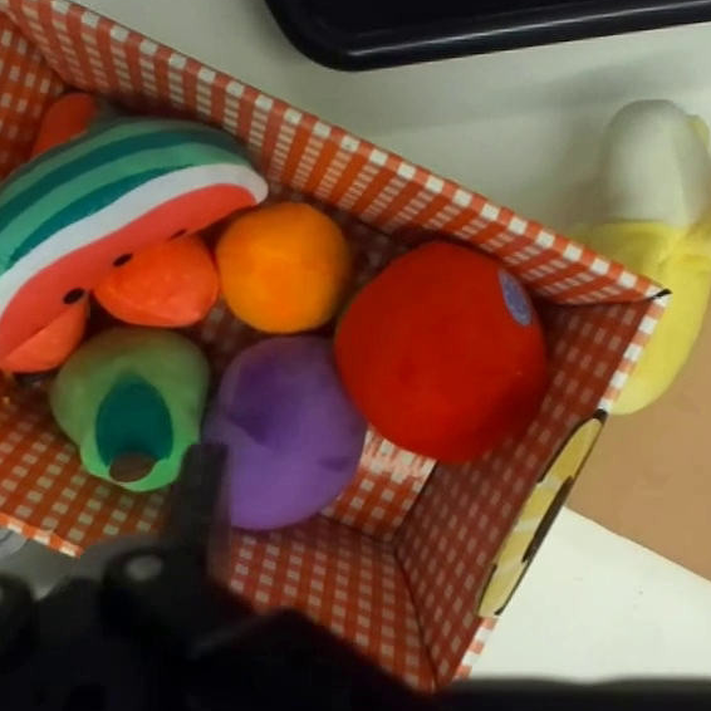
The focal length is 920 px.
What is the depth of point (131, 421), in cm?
34.4
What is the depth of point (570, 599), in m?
0.440
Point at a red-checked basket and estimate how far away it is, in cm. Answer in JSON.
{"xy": [383, 565], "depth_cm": 41.1}
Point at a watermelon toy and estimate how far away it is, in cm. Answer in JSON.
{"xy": [126, 189], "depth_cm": 31.1}
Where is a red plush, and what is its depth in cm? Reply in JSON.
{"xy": [439, 333], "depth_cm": 32.6}
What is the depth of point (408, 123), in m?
0.401
